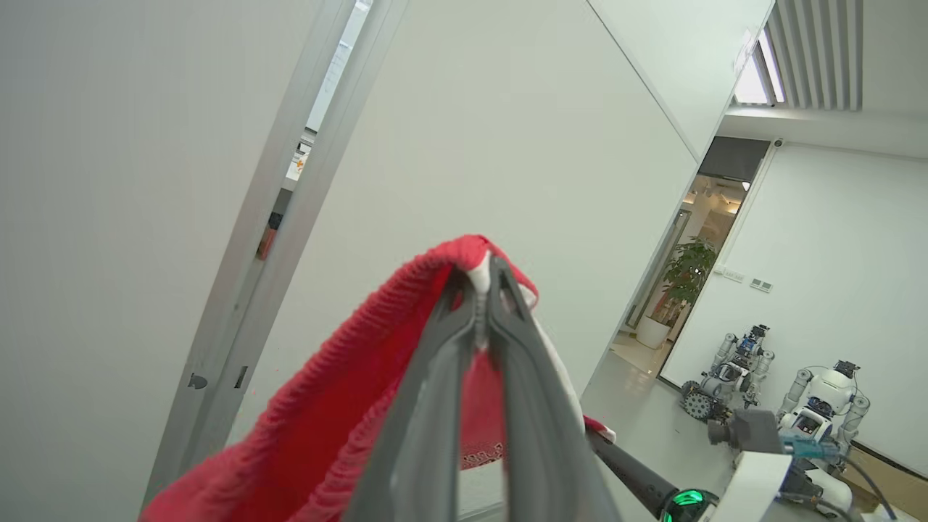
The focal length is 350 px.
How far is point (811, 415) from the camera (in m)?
2.29
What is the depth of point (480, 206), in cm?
60.3
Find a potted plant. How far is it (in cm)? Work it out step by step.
Position in the image: (689, 269)
Endpoints: (651, 347), (702, 238)
Size in the image = √((702 - 651)² + (347 - 238)²) = 120 px
Actual size ≈ 140.9 cm
Distance from the camera = focal length · actual size / size in the image = 350 · 140.9 / 120 = 411.0 cm
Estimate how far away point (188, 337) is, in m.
0.41
